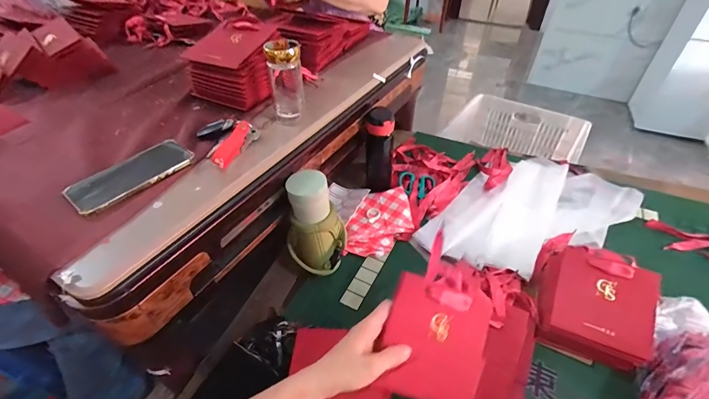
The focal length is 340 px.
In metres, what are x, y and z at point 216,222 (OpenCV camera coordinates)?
(-0.194, 0.032, 0.481)

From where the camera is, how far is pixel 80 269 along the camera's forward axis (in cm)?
38.5

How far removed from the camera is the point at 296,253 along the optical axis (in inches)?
25.58

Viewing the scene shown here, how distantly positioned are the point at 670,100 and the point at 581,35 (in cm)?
60.1

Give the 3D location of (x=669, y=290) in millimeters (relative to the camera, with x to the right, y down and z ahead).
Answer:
(610, 175, 661)

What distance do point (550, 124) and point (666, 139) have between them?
1.112m

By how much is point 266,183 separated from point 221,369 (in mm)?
295

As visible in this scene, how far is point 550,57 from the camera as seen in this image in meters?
2.176

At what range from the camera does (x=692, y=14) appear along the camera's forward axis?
169.8cm

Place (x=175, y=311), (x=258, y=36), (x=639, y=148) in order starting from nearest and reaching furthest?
(x=175, y=311) < (x=258, y=36) < (x=639, y=148)

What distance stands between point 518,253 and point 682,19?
78.03 inches

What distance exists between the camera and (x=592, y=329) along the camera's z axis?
0.537 metres

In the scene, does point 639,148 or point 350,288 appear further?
point 639,148

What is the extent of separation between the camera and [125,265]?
403 millimetres

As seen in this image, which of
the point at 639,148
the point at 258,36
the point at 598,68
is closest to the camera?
the point at 258,36

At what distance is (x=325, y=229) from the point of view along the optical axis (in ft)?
1.987

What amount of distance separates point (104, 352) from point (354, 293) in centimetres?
59.2

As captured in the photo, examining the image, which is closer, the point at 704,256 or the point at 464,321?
the point at 464,321

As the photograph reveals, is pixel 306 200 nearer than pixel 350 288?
Yes

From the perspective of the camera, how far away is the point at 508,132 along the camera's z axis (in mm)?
1449

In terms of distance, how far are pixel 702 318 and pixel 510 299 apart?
0.282m

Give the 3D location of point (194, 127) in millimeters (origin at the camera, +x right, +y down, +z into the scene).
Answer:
(-275, -124, 588)

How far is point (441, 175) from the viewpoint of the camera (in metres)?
0.880
